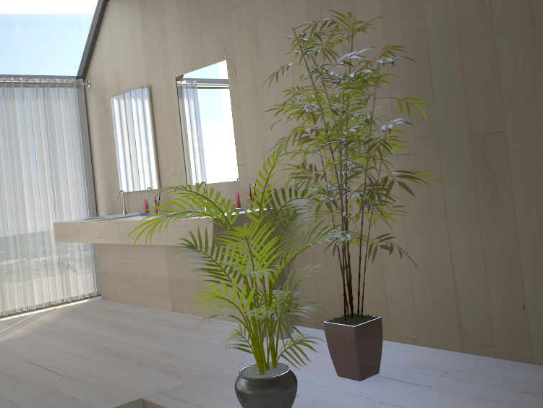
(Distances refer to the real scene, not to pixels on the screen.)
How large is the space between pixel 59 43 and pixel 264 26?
12.8 meters

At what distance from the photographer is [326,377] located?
3162 millimetres

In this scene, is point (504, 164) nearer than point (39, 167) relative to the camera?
Yes

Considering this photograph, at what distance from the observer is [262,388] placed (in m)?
2.56

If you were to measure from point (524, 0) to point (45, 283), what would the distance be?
4559 millimetres

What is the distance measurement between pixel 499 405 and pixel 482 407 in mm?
71

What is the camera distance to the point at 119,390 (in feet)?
10.7

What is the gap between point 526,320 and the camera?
10.1 ft

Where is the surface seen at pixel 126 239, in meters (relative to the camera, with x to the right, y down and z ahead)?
(-1.08, 0.27, 4.75)

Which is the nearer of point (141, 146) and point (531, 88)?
point (531, 88)

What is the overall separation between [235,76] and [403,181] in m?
1.55

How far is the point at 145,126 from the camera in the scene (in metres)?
5.34

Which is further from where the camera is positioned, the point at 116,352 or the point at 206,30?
the point at 206,30

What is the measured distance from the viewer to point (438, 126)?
130 inches

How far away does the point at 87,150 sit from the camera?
603 centimetres

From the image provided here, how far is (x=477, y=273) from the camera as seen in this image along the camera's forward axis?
10.6 ft

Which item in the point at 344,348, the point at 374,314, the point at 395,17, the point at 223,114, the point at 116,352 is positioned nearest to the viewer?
the point at 344,348

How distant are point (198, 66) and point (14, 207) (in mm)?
2190

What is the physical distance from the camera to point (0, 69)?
48.9 ft

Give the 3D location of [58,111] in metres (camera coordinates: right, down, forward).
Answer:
(-1.99, -0.86, 5.84)

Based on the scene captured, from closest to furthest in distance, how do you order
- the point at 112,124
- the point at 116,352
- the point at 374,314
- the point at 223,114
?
the point at 374,314 < the point at 116,352 < the point at 223,114 < the point at 112,124

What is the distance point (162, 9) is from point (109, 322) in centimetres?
250

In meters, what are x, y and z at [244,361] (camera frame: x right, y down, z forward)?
(-0.15, 0.86, 3.57)
